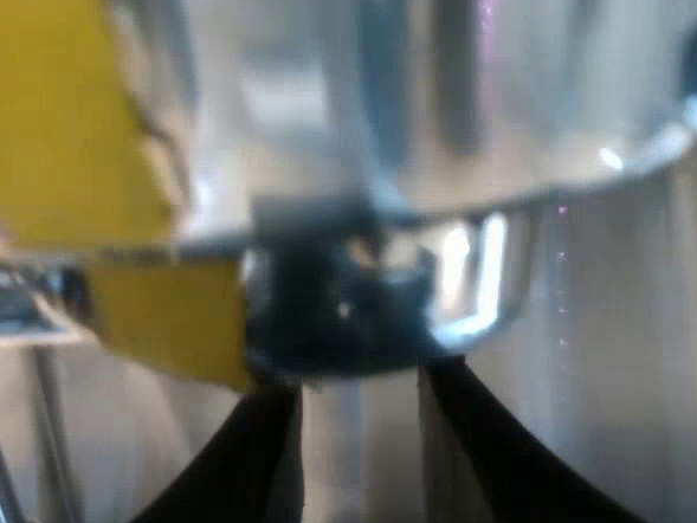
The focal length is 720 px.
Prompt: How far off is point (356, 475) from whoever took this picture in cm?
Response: 18.5cm

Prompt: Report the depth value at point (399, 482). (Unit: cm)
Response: 18.5cm

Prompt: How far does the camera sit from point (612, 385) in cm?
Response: 17.7cm

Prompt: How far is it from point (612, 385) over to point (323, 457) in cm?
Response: 7.4cm

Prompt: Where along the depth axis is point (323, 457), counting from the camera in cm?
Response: 18.5cm

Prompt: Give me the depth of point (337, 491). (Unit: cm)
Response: 18.6cm

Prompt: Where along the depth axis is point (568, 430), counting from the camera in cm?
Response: 18.0cm

